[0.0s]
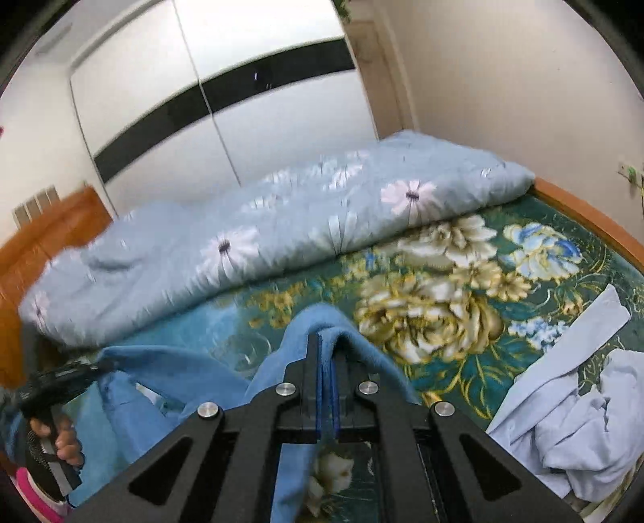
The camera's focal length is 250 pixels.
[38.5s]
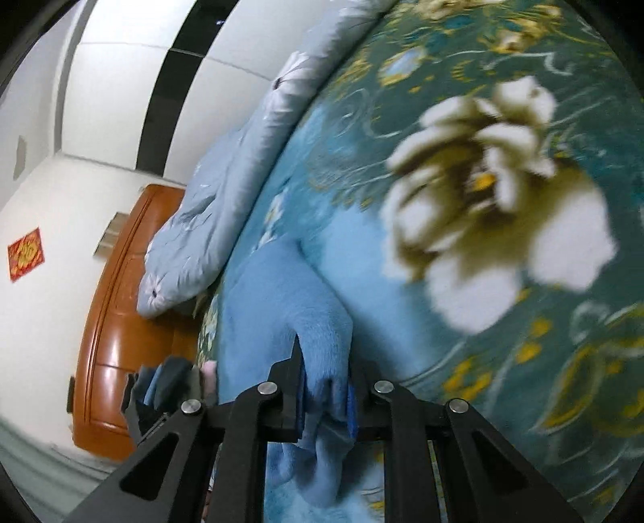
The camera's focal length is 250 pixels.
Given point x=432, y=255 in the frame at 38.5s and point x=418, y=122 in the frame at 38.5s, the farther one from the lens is point x=418, y=122 in the frame at 38.5s.
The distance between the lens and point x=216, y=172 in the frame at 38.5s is one hundred four centimetres.
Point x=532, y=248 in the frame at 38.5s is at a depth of eight centimetres.
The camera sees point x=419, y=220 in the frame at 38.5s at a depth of fifteen centimetres.
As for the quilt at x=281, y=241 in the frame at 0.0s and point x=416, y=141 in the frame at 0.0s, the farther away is point x=416, y=141 in the frame at 0.0s.
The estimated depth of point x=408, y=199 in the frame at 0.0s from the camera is forty-nine centimetres.
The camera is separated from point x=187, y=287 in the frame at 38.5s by eighty-two centimetres.
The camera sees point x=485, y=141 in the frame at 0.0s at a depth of one hundred forty-four centimetres.
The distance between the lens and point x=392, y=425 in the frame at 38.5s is six centimetres.
